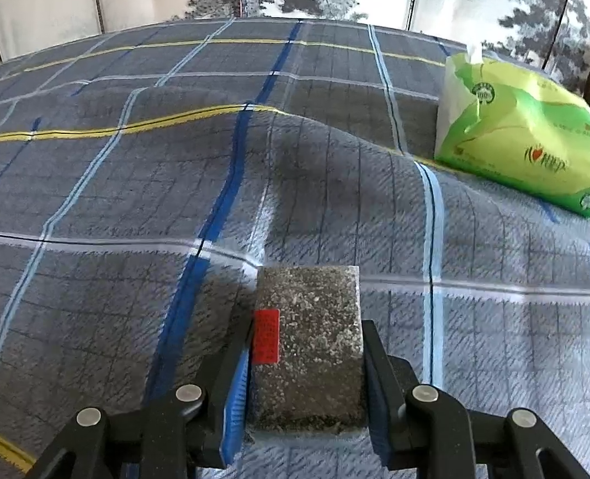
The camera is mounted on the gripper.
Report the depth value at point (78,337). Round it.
Roughly 12 centimeters

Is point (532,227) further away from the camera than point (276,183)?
Nope

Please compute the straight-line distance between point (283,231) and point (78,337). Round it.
Roughly 11 centimeters

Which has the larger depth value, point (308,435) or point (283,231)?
Point (283,231)

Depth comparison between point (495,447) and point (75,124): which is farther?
Point (75,124)

